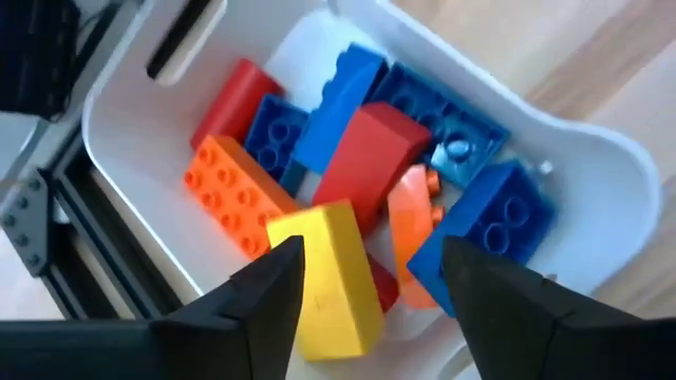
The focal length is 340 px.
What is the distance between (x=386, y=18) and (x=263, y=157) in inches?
3.65

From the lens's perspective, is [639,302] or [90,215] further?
[90,215]

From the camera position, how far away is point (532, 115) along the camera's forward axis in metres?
0.12

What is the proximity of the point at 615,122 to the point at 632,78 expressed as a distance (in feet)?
0.07

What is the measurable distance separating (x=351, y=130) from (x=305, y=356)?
99 mm

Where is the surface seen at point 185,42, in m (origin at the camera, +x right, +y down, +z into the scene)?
(-0.111, -0.107, 0.242)

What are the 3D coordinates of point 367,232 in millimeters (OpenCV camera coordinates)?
(13, 20, 171)

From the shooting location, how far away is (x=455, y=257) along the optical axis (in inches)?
3.71

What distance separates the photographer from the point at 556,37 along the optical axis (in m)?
0.17

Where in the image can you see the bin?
(592,158)

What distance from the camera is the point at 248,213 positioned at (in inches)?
6.76

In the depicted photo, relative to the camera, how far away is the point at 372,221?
16.5 centimetres

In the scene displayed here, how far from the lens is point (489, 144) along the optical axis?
0.503 feet

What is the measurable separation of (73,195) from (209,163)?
0.16 m

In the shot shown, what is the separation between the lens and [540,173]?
157 millimetres

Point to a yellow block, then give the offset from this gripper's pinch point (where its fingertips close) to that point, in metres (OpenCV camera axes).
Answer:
[329,280], offset (-0.015, 0.016, 0.027)

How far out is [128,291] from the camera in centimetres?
24.5

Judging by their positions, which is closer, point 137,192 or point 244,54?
point 137,192
